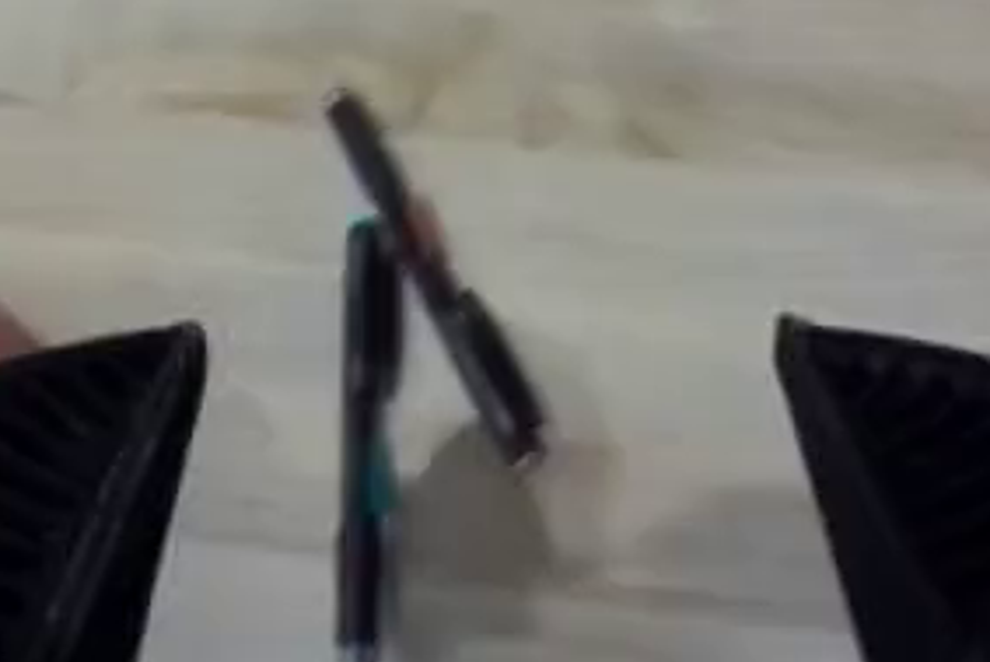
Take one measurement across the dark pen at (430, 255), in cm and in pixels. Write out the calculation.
Real size ≈ 13.1 cm
Edge pixels: (345, 89), (535, 459)
Size in pixels = √((535 − 345)² + (459 − 89)²) = 416 px
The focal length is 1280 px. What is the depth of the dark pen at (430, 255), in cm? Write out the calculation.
Distance = focal length × real size / size in pixels = 1280 × 13.1 / 416 = 40.3 cm
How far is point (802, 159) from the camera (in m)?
0.395
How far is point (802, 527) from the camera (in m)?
0.367
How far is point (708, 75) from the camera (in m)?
0.405
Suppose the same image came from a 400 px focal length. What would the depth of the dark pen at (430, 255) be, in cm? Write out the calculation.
Distance = focal length × real size / size in pixels = 400 × 13.1 / 416 = 12.6 cm
